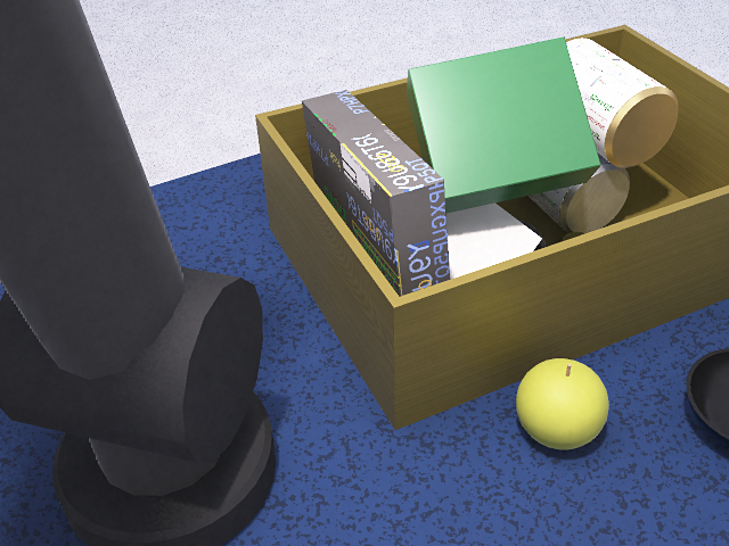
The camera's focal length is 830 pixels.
The can seen at (622, 105) vs the spot at pixel (120, 307), which is nearer the lens?
spot at pixel (120, 307)
What distance is the box seen at (379, 191) from the camera at, in centimeters?
54.3
How far from the camera would you say the spot at pixel (471, 543) is, in centimeters?
52.0
